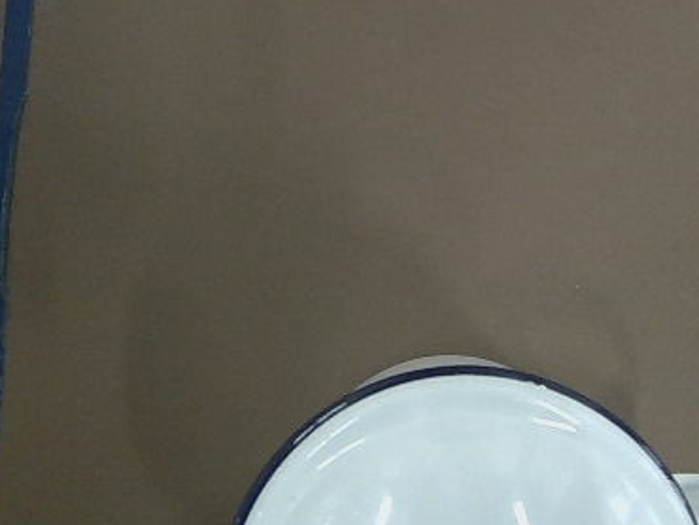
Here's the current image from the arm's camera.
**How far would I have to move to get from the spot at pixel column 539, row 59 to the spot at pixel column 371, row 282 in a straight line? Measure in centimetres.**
9.5 cm

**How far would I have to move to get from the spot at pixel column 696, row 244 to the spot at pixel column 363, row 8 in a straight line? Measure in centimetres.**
13.8 cm

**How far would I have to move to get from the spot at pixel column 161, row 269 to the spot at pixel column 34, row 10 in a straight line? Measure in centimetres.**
9.9 cm

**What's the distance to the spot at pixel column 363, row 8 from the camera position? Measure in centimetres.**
29.8 cm

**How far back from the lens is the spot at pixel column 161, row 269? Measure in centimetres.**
30.3 cm

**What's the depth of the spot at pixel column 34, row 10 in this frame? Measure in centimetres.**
30.7 cm

